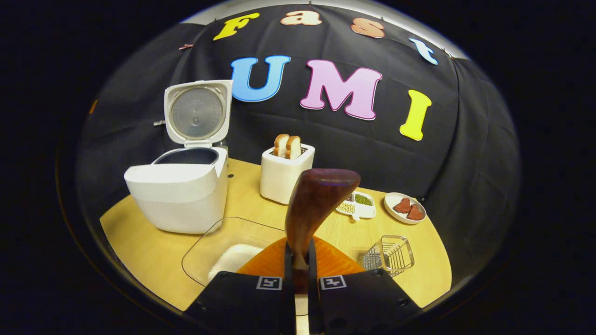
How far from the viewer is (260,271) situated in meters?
0.08

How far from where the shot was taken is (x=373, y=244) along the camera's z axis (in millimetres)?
316

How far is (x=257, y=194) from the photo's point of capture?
0.48 metres

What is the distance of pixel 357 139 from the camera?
0.64m

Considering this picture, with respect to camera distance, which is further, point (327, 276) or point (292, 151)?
point (292, 151)

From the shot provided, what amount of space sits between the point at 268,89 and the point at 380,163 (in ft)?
2.26

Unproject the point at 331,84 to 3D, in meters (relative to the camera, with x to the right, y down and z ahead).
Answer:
(0.152, -0.444, 0.551)

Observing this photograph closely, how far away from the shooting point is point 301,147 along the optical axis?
0.53 metres

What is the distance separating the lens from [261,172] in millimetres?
430

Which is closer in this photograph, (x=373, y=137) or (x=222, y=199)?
(x=222, y=199)

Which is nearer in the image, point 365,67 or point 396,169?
point 365,67

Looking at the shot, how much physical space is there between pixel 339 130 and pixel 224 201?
0.57 metres

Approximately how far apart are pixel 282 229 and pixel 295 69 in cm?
74.1

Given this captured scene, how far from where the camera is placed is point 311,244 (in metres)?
0.11

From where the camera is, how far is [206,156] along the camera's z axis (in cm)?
39.2

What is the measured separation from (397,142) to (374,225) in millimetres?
489

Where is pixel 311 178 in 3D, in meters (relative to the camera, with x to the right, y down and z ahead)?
(0.007, 0.004, 0.073)

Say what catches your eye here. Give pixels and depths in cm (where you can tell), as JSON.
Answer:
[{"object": "dark wooden spoon", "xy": [321, 195], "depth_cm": 7.4}, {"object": "white toaster", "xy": [283, 174], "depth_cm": 40.2}, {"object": "wire chopstick holder", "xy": [389, 253]}, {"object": "white rice cooker", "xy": [179, 195], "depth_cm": 18.5}]
